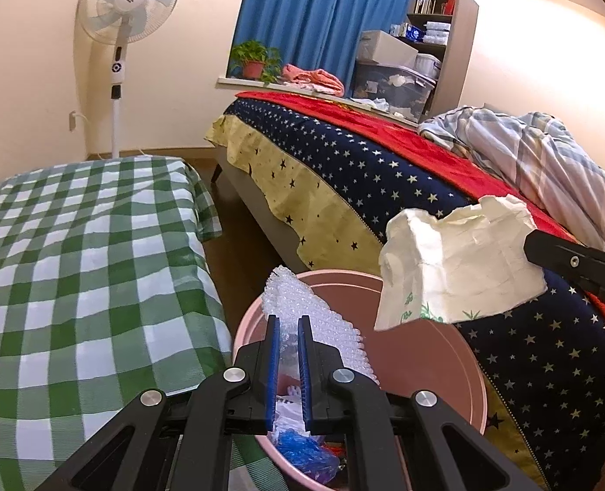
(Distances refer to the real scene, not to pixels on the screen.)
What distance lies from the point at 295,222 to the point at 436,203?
12.05 inches

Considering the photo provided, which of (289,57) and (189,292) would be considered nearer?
(189,292)

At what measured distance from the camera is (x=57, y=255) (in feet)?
0.623

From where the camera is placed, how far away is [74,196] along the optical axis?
0.296 m

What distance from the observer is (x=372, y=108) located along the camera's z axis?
178.8 cm

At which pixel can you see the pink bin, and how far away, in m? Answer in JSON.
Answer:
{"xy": [455, 364], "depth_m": 0.243}

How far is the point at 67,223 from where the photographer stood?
237 millimetres

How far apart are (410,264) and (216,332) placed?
0.153 m

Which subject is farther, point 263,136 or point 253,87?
point 253,87

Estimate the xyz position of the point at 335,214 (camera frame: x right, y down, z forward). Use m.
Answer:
(0.052, -0.049, 0.420)

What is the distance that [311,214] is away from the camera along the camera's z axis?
0.460 m

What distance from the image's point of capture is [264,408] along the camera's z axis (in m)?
0.066

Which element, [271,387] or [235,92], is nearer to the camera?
[271,387]

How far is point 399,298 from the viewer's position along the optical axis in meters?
0.183

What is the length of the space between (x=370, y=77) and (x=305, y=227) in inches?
87.30

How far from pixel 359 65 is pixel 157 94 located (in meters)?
1.851

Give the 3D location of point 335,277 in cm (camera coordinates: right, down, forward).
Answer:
(3.7, 3.6, 29.9)

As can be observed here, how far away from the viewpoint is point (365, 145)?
0.384 m
